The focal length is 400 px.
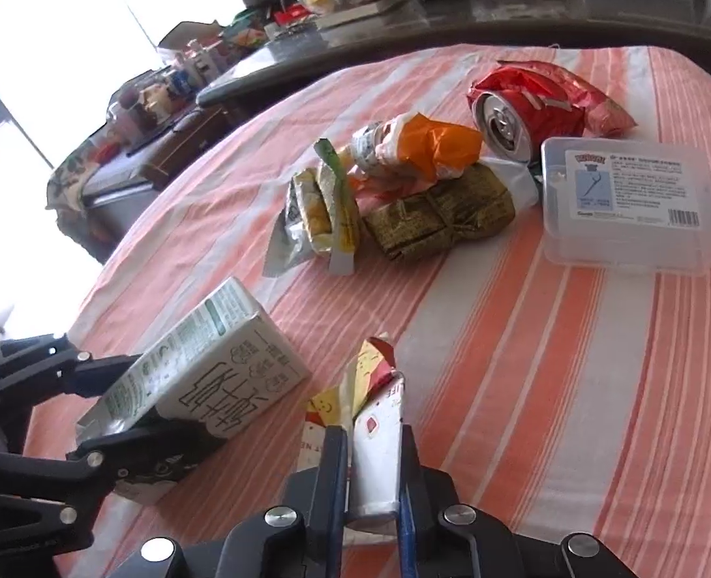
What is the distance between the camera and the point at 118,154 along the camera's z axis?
1.076 meters

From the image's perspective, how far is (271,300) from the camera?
23.6 cm

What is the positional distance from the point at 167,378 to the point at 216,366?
0.88 inches

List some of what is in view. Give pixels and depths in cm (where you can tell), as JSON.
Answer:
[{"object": "clear plastic box", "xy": [626, 204]}, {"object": "dark crumpled packet", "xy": [443, 217], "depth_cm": 19.9}, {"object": "crumpled white paper wrapper", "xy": [376, 426], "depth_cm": 10.2}, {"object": "red drink can", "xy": [505, 122], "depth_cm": 21.7}]

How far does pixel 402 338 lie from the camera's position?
18.3cm

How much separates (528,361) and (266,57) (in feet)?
2.663

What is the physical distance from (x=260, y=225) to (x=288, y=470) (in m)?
0.193

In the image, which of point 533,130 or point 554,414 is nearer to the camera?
point 554,414

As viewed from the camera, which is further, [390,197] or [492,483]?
[390,197]

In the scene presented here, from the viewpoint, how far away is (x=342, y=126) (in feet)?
1.205

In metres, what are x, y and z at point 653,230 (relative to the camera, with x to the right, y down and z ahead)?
(0.126, -0.029, 0.136)

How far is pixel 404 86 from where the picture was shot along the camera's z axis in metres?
0.388

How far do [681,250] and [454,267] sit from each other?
11.5 cm

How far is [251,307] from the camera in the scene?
159 mm

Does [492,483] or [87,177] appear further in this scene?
[87,177]

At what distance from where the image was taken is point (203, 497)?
163 millimetres

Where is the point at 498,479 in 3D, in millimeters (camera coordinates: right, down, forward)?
(52, 67, 126)

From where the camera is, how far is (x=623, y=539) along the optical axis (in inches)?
3.64
